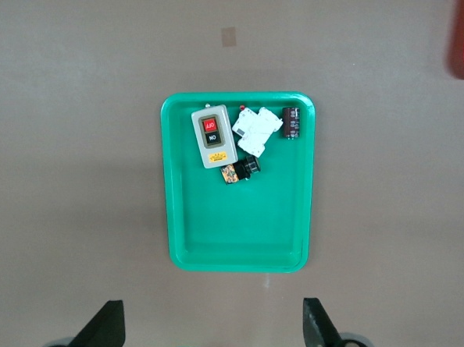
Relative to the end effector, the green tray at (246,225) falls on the right.
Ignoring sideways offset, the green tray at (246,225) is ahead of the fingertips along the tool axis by 42 centimetres.
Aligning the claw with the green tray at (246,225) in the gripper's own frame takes 3 centimetres right and 4 centimetres down.
